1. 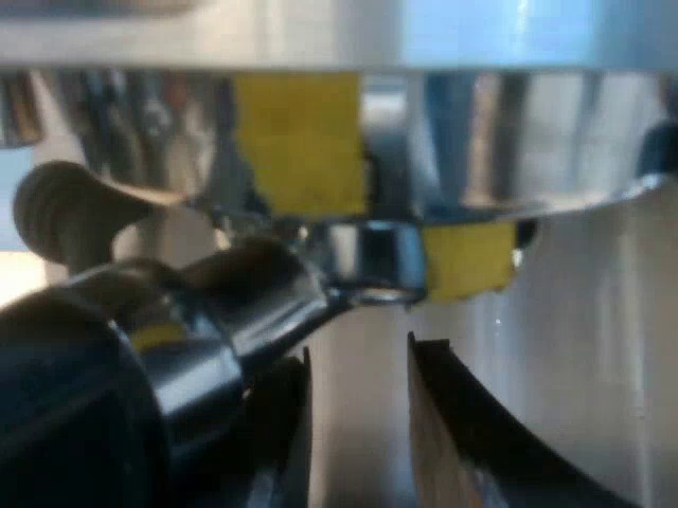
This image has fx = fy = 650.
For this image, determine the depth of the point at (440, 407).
Close to 0.082 meters.
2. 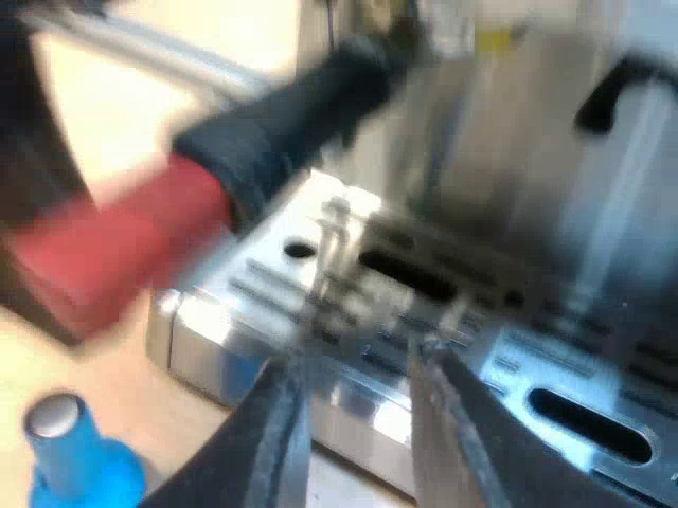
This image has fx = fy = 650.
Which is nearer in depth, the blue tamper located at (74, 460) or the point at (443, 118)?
That would be the blue tamper located at (74, 460).
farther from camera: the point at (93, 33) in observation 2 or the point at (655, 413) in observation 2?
My answer is the point at (93, 33) in observation 2.
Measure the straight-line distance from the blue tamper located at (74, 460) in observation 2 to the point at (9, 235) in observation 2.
They're about 0.147 meters apart.
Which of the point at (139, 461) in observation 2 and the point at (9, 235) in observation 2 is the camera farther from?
The point at (139, 461) in observation 2, it's more distant.
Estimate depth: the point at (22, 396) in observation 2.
Its depth is about 0.325 meters.
